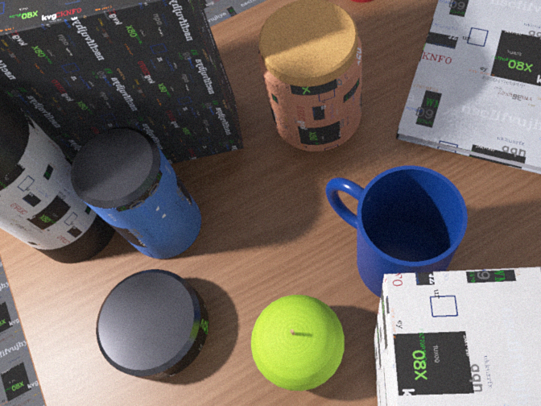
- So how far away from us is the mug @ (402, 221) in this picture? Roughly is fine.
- 47 cm.
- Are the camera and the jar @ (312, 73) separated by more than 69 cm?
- Nope.
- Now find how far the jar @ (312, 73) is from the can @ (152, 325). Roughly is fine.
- 23 cm.
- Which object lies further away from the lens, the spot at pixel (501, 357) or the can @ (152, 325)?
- The can @ (152, 325).
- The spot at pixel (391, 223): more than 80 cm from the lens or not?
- Nope.
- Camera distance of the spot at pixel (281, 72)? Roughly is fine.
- 42 cm.
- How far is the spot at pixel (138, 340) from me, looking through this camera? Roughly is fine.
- 43 cm.
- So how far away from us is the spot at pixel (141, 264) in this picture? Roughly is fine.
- 49 cm.
